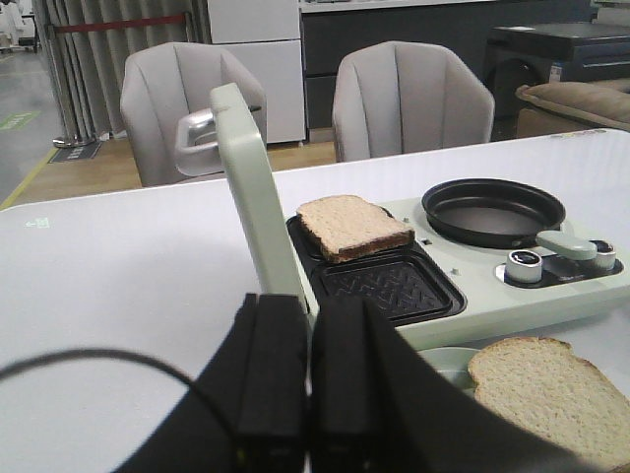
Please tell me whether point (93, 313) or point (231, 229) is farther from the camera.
point (231, 229)
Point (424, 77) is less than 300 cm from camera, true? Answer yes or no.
Yes
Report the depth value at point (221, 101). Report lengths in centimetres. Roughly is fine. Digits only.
45
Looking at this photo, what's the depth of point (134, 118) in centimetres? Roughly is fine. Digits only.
152
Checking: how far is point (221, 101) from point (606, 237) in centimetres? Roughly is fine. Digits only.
55
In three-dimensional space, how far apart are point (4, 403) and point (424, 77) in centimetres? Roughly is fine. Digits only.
130
